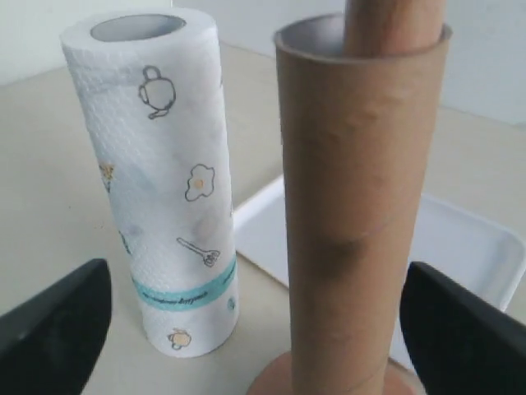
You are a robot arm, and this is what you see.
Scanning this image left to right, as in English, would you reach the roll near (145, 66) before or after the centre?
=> Before.
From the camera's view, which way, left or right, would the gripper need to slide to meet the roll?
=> Left.
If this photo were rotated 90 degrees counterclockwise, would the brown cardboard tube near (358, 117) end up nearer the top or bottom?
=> Top.
